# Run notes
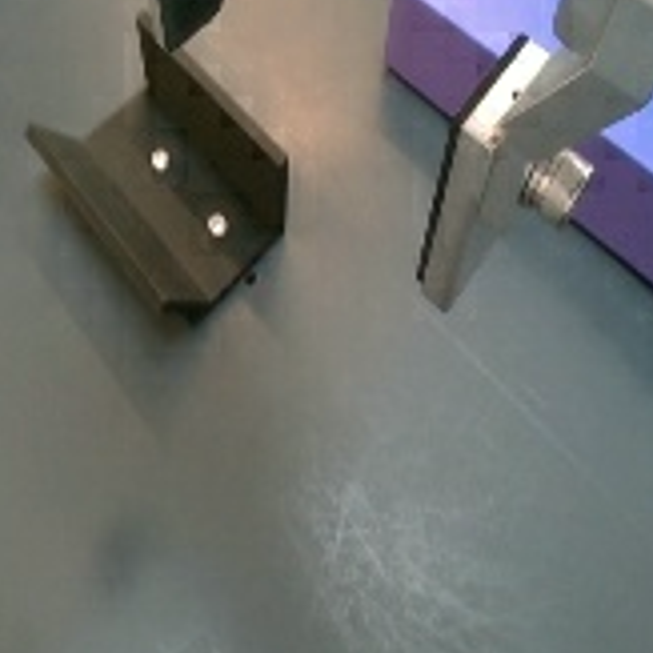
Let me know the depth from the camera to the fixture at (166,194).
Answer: 35.1 centimetres
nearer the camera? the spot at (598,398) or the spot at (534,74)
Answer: the spot at (534,74)
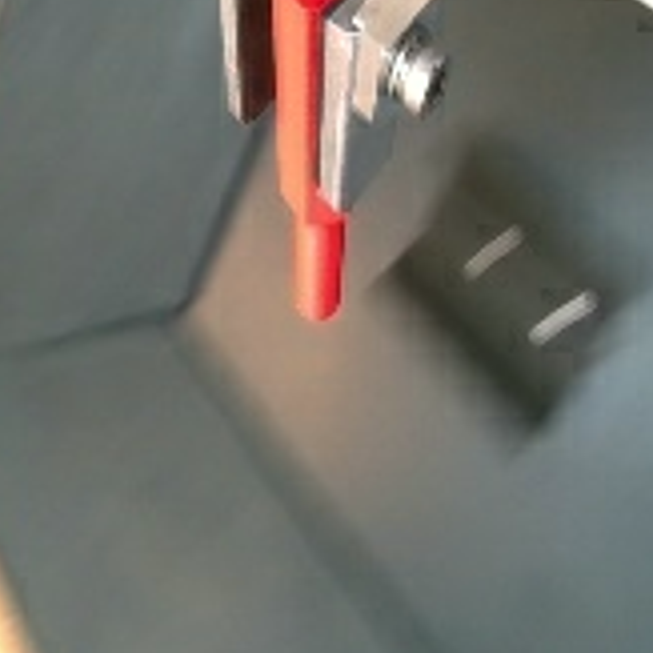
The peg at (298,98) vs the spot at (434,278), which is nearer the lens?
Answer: the peg at (298,98)
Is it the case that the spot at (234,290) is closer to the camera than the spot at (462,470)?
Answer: no
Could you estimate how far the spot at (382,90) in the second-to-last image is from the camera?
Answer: 40.4 centimetres
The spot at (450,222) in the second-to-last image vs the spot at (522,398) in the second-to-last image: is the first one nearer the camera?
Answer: yes
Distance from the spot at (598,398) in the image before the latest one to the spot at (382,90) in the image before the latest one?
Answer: 18.9 centimetres
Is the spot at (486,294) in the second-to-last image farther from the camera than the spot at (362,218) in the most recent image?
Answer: no
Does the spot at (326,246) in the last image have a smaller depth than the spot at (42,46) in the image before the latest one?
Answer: yes
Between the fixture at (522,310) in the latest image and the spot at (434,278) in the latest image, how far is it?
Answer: 5.8 centimetres
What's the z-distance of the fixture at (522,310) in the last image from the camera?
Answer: 39.5 centimetres
